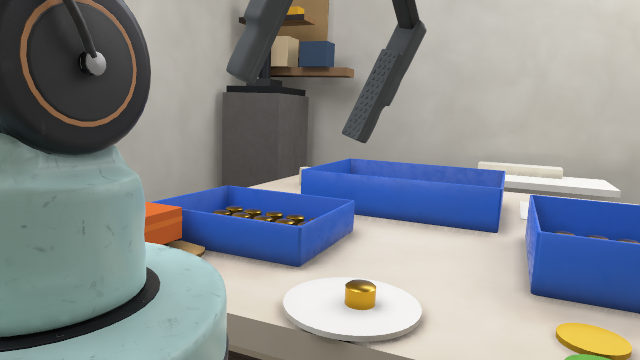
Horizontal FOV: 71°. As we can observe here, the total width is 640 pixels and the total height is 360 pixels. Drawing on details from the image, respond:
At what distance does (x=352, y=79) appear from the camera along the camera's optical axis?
3568mm

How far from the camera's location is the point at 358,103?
287 mm

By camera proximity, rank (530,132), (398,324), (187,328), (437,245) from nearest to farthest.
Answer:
(187,328)
(398,324)
(437,245)
(530,132)

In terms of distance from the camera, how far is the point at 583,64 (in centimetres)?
293.6

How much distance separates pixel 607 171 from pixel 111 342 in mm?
3360

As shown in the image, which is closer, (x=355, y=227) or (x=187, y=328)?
(x=187, y=328)

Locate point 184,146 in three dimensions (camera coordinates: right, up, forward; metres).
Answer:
(-0.927, 0.229, 3.062)

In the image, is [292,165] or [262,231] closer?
[262,231]

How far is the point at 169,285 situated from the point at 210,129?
304.8 cm

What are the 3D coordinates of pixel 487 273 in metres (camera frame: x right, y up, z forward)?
(0.404, -0.226, 1.081)

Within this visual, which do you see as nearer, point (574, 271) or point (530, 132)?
point (574, 271)

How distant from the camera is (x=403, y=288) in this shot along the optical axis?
0.96 metres

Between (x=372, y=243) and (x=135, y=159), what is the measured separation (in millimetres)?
1888

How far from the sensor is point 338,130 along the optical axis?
3.67 metres

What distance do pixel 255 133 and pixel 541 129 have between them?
1.99m

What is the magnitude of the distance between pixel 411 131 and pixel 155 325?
3.27 metres

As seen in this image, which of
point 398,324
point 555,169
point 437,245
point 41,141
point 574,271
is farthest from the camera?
point 555,169

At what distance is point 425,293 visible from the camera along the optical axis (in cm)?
94.3

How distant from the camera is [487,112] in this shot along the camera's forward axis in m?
3.20

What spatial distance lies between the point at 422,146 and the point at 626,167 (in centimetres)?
132.3

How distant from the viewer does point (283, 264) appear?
1074mm

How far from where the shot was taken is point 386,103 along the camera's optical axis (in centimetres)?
28.2

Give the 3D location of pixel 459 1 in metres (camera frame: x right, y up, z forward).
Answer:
(0.993, 1.270, 3.187)
